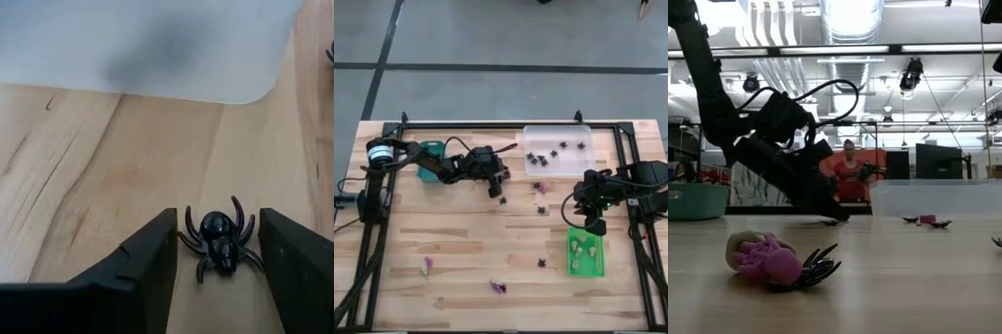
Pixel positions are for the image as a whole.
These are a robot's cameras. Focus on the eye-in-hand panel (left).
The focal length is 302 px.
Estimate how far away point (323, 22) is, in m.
0.179
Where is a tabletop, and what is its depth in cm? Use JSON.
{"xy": [59, 186], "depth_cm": 13.0}
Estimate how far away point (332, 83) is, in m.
0.149
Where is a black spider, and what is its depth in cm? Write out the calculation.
Position in the image: (219, 243)
Opposite edges: (213, 210), (225, 275)
Apparent size = √((225 − 213)² + (275 − 210)²) = 66 px
Actual size ≈ 2.3 cm
Depth = focal length × actual size ÷ apparent size = 302 × 2.3 ÷ 66 = 10.5 cm
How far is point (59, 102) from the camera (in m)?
0.161
